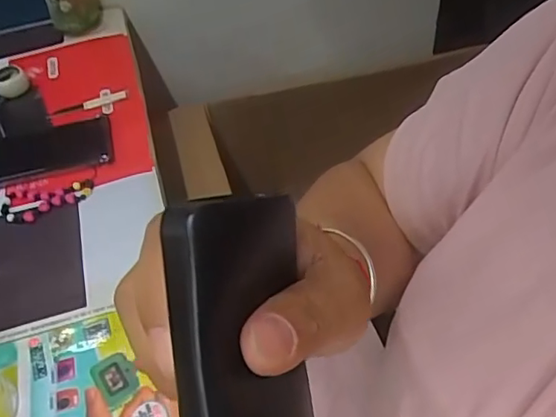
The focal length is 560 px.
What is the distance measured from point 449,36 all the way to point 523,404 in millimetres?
1506

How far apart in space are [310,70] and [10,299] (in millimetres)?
738

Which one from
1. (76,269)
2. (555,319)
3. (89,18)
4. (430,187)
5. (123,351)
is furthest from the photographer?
(89,18)

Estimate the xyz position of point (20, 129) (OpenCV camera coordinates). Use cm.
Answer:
(-29.9, -9.2, 65.4)

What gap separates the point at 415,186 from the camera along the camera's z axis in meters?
0.35

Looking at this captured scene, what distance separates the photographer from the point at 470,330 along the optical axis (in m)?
0.27

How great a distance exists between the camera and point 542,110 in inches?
10.43

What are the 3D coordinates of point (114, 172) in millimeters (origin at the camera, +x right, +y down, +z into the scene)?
(-174, -38, 601)

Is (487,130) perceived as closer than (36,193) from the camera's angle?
Yes

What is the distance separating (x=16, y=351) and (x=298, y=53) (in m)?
0.73

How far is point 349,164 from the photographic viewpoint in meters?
0.42

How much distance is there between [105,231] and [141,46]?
36.9 cm

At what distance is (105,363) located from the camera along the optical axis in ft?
1.51

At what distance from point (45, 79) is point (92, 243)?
24.7 cm

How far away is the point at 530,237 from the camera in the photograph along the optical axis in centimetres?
26.1

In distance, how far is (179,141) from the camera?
0.88 m

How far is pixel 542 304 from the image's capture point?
0.24 metres

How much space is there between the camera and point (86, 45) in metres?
0.77

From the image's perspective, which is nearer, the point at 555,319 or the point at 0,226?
the point at 555,319

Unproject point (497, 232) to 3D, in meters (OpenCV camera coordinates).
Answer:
(0.109, 0.012, 0.279)

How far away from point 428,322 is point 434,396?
0.131 ft

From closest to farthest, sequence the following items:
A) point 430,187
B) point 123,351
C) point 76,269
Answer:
point 430,187 → point 123,351 → point 76,269

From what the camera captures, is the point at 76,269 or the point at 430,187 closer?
the point at 430,187
